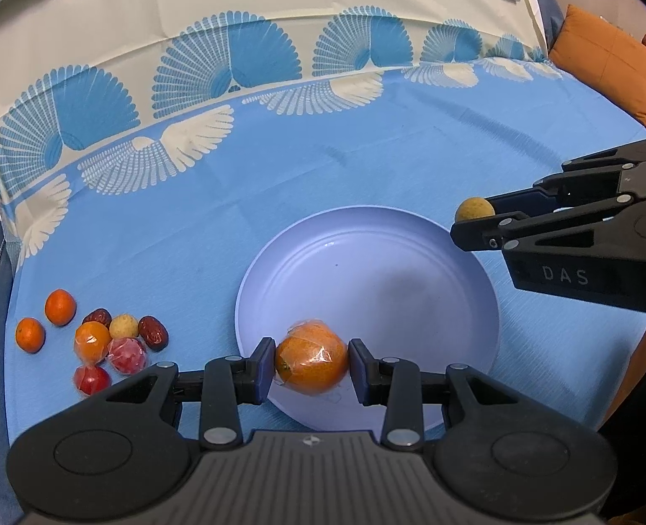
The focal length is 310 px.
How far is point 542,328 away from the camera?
0.726ft

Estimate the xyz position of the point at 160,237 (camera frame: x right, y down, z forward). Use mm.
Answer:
(-180, -29, 312)

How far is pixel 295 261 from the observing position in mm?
274

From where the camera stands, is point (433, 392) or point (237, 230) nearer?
point (433, 392)

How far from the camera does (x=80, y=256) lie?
301 millimetres

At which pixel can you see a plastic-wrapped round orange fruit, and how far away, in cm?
(312, 362), 13.6 cm

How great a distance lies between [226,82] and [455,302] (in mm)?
493

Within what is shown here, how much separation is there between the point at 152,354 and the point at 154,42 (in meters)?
0.463

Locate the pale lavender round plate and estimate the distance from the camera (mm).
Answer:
(364, 262), 275 mm

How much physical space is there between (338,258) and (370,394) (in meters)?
0.187

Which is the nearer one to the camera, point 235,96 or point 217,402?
point 217,402

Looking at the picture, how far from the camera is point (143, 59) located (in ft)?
1.170

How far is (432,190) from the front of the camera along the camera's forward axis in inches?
13.27

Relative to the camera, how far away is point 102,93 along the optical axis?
0.346 m

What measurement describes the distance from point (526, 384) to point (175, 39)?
0.628 metres

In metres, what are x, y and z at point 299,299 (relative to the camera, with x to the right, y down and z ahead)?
(-0.019, 0.031, 0.255)

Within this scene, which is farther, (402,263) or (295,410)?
(402,263)

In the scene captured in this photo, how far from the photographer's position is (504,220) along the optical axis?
133 millimetres

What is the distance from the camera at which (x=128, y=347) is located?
0.208 metres

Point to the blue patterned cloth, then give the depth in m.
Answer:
(196, 220), 0.324 m
